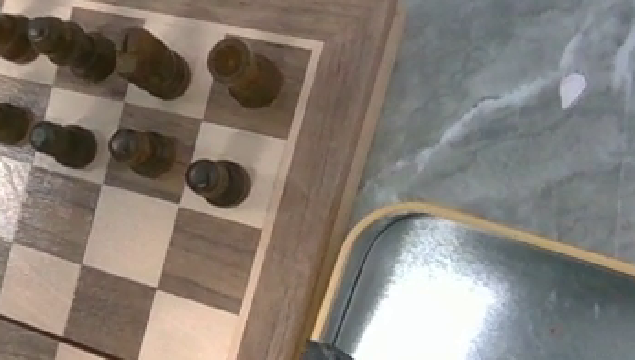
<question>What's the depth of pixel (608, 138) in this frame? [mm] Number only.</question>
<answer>272</answer>
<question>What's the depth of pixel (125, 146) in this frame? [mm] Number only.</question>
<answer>251</answer>
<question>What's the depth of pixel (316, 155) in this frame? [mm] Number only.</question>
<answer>263</answer>
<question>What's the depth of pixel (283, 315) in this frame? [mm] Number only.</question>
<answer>259</answer>
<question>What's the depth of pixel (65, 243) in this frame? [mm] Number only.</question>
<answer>278</answer>
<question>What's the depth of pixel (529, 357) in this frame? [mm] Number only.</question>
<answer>264</answer>
